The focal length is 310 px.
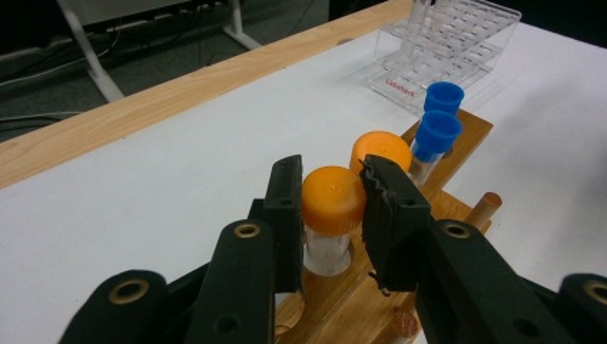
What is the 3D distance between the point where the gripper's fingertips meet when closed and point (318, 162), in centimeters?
16.8

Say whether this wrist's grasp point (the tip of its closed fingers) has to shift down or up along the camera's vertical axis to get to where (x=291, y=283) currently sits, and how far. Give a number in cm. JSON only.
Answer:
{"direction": "down", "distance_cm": 2.1}

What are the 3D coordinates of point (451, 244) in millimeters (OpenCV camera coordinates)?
(31, 15, 65)

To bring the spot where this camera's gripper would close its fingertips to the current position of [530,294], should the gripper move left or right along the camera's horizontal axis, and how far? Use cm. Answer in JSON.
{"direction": "right", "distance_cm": 2.9}

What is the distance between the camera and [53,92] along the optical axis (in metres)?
1.390

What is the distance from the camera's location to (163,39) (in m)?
1.757

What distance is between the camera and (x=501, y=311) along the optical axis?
4.9 centimetres

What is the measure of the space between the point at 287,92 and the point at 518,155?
24.4cm

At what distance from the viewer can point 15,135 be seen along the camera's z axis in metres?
1.189

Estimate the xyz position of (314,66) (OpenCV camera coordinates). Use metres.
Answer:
(0.013, -0.134, 0.395)

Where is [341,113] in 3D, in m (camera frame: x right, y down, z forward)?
(0.040, -0.062, 0.330)

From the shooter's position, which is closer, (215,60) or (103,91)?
(103,91)

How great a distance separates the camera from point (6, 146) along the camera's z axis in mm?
308

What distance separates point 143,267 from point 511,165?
1.042 ft

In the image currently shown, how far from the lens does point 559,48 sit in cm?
45.4

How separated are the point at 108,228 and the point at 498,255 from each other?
0.248 m

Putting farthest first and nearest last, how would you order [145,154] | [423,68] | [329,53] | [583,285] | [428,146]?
1. [329,53]
2. [423,68]
3. [145,154]
4. [428,146]
5. [583,285]

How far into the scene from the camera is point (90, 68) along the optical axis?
1.384 metres

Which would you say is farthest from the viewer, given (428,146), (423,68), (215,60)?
(215,60)

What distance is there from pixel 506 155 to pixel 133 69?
5.553 feet

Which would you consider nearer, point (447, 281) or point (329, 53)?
point (447, 281)

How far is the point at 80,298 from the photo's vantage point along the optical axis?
0.193 meters

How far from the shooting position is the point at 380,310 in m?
0.179

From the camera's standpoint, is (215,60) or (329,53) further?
(215,60)

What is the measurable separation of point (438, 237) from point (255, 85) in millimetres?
328

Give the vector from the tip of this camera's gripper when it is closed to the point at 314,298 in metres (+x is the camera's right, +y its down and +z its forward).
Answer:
(-0.006, 0.039, 0.000)

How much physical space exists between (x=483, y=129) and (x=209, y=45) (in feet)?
5.933
